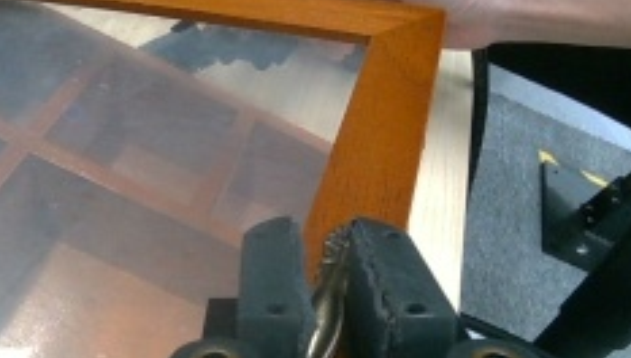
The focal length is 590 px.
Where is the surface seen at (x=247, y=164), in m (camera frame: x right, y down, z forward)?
(-0.022, -0.005, 0.188)

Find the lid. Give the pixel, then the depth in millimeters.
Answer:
[396, 109], 197 millimeters

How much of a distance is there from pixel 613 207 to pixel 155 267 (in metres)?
1.494

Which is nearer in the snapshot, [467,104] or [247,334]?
[247,334]

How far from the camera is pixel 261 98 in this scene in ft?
0.690

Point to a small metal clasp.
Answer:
[320, 313]

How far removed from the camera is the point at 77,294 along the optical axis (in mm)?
149

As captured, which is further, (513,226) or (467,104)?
(513,226)

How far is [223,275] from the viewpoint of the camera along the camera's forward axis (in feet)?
0.520

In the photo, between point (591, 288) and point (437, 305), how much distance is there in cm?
45.0

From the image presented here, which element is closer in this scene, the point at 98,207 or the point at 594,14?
the point at 98,207

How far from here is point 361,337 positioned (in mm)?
89

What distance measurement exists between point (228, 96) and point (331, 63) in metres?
0.042

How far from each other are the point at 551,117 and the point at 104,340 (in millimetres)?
1864

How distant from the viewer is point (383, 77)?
211 millimetres

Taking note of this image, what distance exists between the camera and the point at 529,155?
5.461 ft

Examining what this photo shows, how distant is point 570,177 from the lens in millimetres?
1641

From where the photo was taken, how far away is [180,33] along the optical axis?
0.235 m

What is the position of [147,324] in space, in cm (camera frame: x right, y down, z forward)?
(-4.2, 3.6, 14.1)
